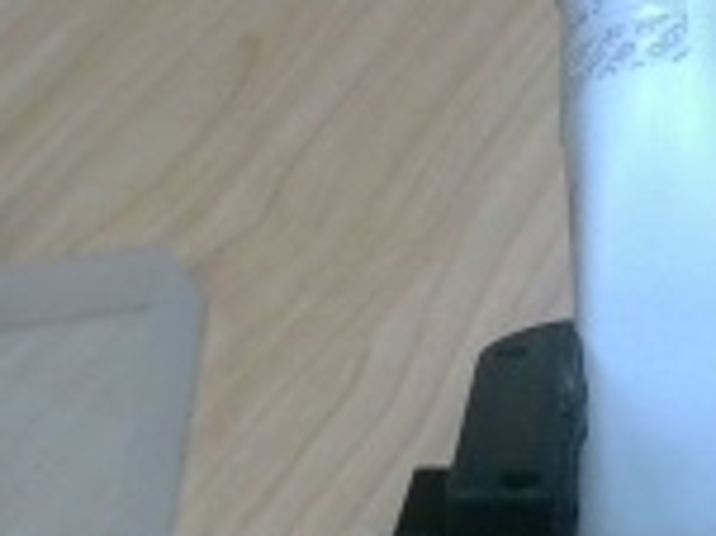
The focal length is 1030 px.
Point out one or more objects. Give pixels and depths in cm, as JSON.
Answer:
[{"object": "white tube", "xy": [666, 239], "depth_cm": 10.3}]

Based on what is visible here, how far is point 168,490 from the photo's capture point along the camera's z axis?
222 mm

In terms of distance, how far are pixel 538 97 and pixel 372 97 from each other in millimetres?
44

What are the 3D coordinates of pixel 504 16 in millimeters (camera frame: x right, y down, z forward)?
(39, -65, 275)

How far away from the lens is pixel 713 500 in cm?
8.8

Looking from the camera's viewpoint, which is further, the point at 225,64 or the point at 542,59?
the point at 225,64

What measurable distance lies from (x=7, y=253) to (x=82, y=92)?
55 millimetres

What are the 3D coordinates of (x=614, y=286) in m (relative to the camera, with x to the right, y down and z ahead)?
(0.026, 0.002, 0.101)

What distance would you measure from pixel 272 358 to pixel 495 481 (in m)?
0.159

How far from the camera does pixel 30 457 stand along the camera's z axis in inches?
9.44

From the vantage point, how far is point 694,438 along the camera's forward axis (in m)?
0.091

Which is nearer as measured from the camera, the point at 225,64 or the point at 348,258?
the point at 348,258

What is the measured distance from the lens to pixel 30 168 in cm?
29.9

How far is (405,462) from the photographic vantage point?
207 mm

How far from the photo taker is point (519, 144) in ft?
0.810

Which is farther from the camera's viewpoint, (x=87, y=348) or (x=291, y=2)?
(x=291, y=2)

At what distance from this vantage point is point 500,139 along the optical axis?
249 mm

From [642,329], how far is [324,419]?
0.423ft
